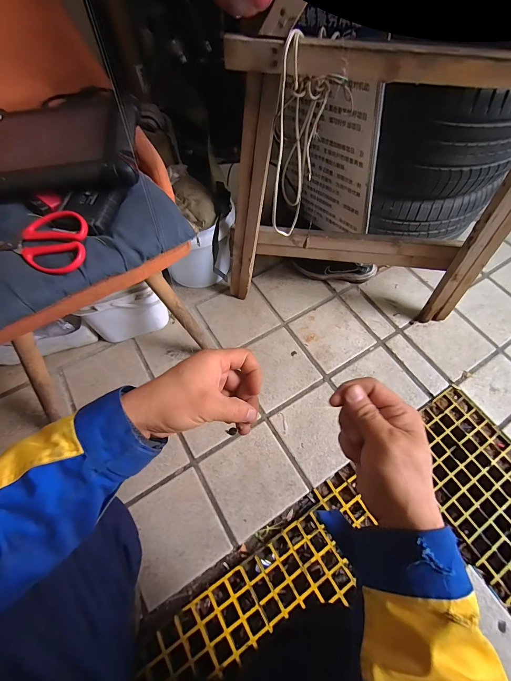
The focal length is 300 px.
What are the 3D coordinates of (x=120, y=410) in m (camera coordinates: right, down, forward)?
(-0.123, 0.063, 0.269)

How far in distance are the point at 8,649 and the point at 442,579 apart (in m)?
0.405

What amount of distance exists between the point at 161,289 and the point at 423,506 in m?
0.582

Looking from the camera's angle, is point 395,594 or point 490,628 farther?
point 490,628

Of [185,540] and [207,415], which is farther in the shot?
[185,540]

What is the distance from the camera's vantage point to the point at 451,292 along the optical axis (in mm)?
840

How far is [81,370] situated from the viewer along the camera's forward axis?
2.764ft

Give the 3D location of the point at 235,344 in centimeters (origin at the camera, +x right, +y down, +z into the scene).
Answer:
(-5.9, 1.3, 89.0)

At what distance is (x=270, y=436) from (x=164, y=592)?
0.389 meters

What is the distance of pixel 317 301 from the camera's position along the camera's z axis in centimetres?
97.4

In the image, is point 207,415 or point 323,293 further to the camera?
point 323,293

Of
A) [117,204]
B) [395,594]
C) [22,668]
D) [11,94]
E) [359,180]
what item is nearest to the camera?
[395,594]

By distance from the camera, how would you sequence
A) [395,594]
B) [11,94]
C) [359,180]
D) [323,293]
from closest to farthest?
[395,594]
[11,94]
[359,180]
[323,293]

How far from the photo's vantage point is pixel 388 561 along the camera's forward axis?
0.853 feet

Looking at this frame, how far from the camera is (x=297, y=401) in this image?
32.13 inches

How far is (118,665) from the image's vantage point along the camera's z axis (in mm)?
347

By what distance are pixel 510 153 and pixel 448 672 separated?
1.015m

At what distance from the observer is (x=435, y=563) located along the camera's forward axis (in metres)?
0.231

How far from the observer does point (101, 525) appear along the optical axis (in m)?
0.342

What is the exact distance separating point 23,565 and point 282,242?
789 millimetres

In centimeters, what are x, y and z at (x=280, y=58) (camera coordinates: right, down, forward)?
(4.0, -45.1, 47.3)

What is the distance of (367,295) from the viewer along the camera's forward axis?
0.993 m

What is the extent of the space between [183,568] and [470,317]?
1086 millimetres
